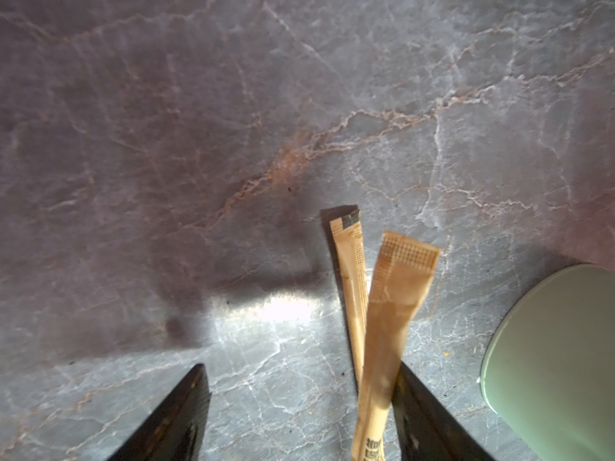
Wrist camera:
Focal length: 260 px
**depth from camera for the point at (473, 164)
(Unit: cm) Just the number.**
11.4

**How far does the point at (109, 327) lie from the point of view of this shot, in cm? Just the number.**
9.3

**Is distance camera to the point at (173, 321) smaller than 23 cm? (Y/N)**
Y.

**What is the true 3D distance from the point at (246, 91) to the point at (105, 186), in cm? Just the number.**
5.3

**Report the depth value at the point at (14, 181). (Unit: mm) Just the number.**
73

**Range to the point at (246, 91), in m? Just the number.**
0.083

